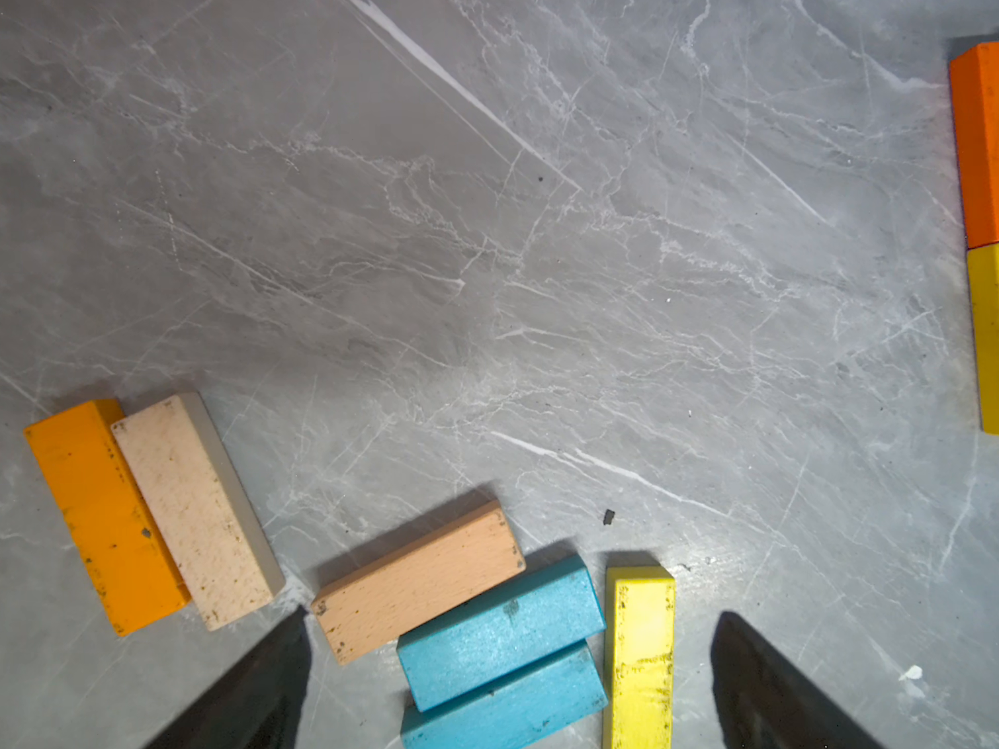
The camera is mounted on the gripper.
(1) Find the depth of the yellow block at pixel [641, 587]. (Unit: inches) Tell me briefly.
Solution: Looks like 8.0 in.
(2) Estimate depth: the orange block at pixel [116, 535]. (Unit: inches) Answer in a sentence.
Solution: It's 7.0 in away.
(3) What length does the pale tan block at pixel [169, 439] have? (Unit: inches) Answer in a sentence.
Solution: I'd say 3.5 in.
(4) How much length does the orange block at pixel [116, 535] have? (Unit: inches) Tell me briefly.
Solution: Probably 3.4 in.
